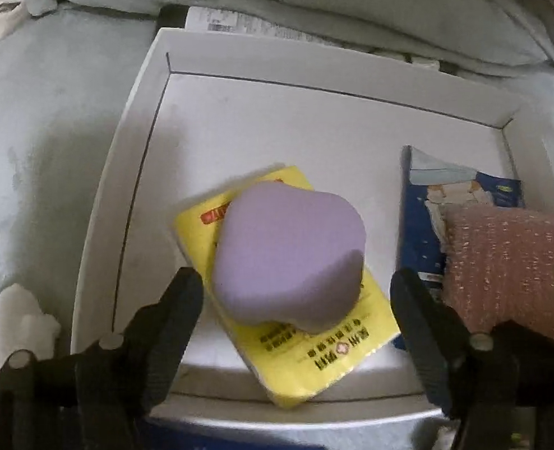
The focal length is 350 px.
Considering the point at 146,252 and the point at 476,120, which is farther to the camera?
the point at 476,120

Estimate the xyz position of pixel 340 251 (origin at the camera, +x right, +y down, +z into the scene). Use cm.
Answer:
(2.5, 1.1, 13.7)

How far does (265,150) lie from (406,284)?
12.2 centimetres

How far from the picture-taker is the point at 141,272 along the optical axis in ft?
0.540

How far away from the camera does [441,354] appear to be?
0.246ft

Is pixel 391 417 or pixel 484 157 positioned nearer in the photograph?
pixel 391 417

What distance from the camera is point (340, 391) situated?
155mm

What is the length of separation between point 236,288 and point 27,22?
31.8cm

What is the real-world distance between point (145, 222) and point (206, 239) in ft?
0.143

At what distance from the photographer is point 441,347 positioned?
0.253ft

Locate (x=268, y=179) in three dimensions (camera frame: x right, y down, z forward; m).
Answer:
(-0.004, -0.022, 0.169)

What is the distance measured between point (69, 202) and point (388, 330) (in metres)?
0.182

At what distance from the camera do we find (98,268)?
0.453 ft

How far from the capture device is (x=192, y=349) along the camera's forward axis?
0.506 feet

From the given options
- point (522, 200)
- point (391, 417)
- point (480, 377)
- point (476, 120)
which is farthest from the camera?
point (476, 120)

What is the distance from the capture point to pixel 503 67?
25.1 cm

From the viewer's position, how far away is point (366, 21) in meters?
0.217

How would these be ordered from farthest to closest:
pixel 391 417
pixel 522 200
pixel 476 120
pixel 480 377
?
pixel 476 120 > pixel 522 200 > pixel 391 417 > pixel 480 377

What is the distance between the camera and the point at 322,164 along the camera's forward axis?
0.650 ft

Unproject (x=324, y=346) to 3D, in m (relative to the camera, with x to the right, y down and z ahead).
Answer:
(0.020, 0.053, 0.143)

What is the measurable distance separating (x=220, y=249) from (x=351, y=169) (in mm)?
99

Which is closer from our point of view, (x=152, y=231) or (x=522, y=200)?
(x=152, y=231)

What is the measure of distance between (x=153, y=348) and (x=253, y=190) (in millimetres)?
86
